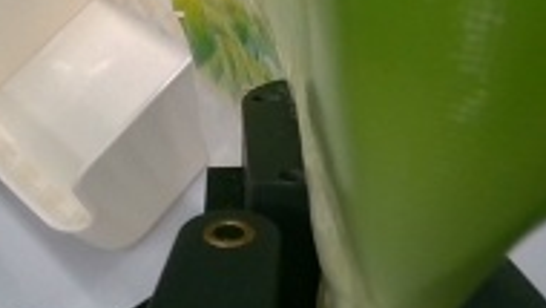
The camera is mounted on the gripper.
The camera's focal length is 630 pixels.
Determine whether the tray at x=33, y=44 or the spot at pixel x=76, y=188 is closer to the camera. The spot at pixel x=76, y=188
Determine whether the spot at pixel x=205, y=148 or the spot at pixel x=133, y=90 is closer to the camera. The spot at pixel x=205, y=148
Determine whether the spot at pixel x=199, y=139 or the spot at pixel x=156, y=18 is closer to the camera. The spot at pixel x=199, y=139
